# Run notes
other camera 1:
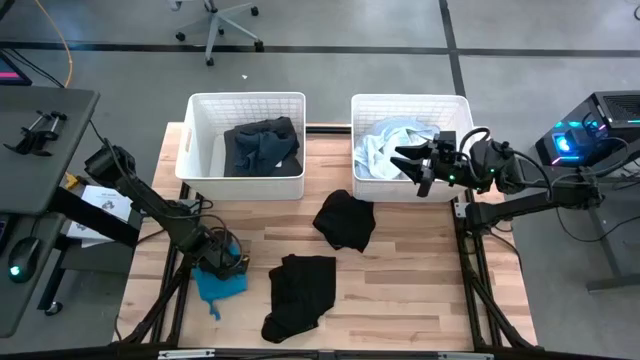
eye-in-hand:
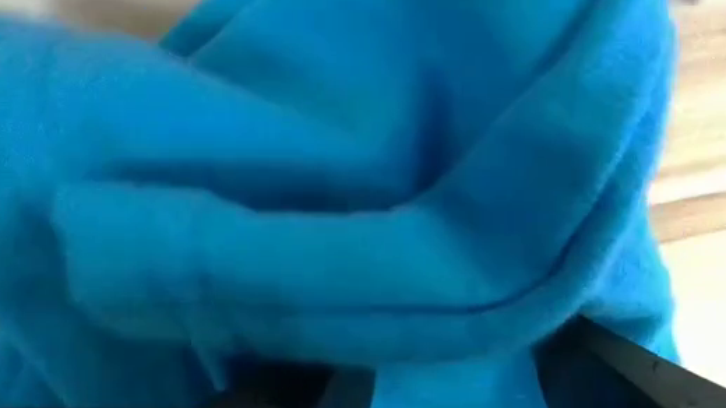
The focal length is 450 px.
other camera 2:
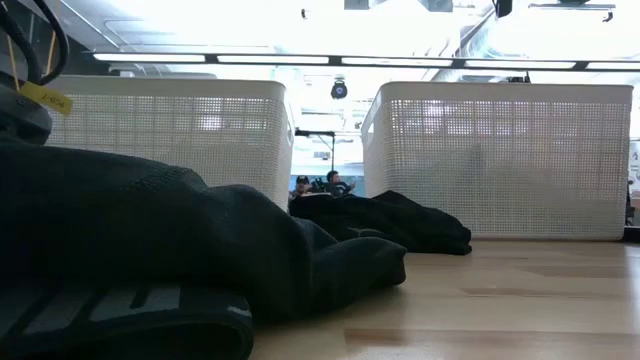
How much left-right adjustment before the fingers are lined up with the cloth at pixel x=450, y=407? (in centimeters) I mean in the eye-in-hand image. left 0.3 centimeters
